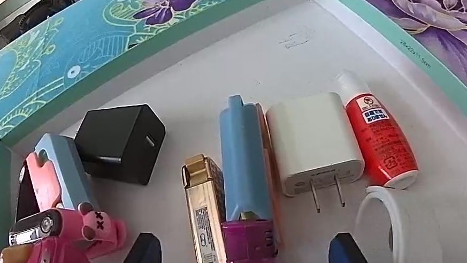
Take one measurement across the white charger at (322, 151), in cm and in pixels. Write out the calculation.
Actual size ≈ 4.0 cm
Edge pixels: (276, 162), (357, 144)
Apparent size = √((357 − 276)² + (162 − 144)²) = 83 px
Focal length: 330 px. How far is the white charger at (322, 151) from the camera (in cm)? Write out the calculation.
Distance from the camera = focal length × actual size / apparent size = 330 × 4.0 / 83 = 15.9 cm
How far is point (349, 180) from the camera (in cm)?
16.2
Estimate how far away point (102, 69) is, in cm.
22.2
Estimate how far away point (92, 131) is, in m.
0.190
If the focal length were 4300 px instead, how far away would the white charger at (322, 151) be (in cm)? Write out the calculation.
Distance from the camera = focal length × actual size / apparent size = 4300 × 4.0 / 83 = 207.2 cm
